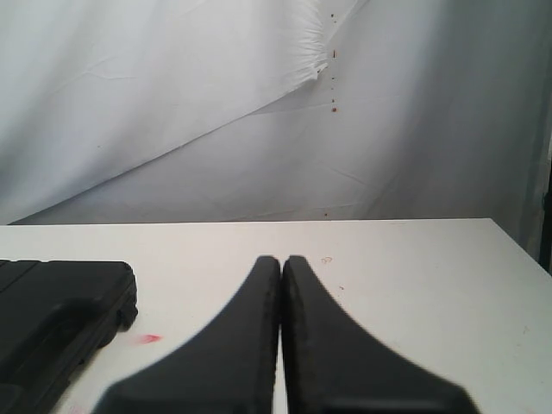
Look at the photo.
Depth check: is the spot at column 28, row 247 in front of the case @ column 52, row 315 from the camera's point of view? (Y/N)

N

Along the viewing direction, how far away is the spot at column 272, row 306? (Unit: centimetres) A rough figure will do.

9 centimetres

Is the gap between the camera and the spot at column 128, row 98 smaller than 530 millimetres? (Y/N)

N

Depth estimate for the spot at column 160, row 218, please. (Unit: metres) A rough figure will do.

1.02 metres

